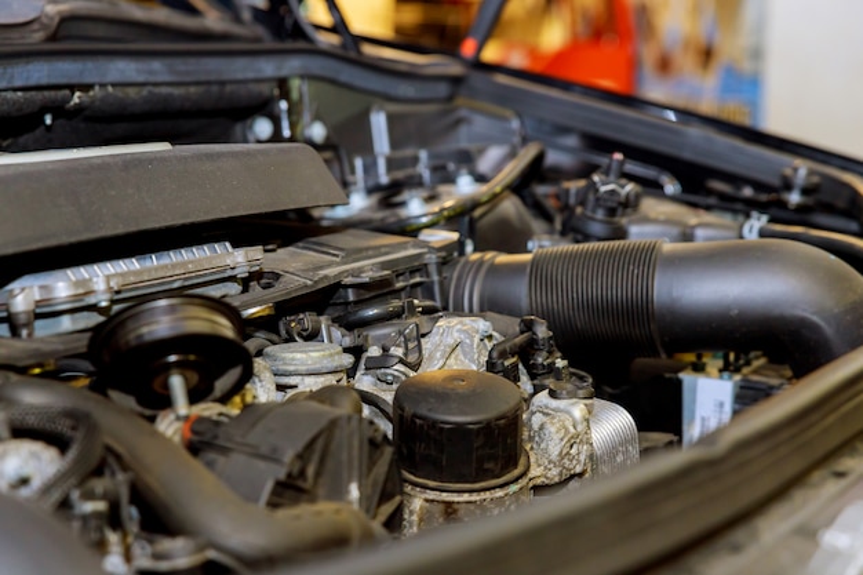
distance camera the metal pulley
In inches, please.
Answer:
Roughly 29.8 in
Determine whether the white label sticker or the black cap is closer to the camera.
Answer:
The black cap
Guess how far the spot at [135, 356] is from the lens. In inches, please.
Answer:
Roughly 29.5 in
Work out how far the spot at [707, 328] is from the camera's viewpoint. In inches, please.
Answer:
Roughly 38.4 in
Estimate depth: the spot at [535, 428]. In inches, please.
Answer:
Roughly 35.1 in
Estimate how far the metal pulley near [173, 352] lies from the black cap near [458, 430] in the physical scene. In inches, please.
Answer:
Roughly 6.4 in
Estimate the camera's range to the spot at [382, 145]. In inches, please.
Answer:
Roughly 54.3 in
